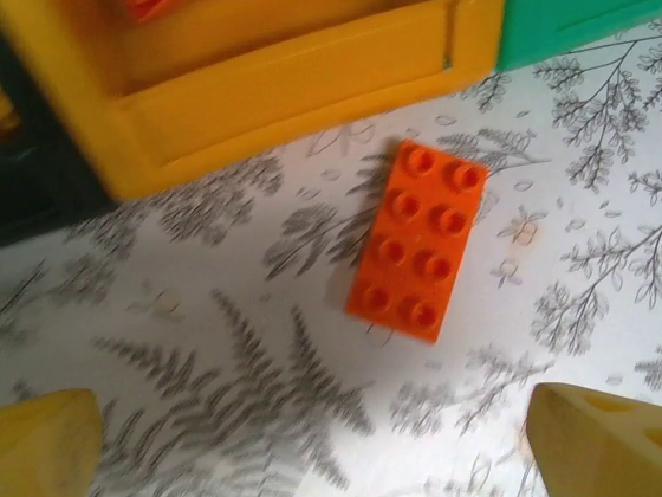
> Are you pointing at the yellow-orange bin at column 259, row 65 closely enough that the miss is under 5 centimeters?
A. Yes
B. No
B
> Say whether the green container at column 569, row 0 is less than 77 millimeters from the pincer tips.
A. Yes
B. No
B
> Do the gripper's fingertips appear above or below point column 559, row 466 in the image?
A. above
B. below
A
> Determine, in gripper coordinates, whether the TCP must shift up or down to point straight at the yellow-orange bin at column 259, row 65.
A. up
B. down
A
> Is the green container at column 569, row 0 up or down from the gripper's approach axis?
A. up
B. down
A
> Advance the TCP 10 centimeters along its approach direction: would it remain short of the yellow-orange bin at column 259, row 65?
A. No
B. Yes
A
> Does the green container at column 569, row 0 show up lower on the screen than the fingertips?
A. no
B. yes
A
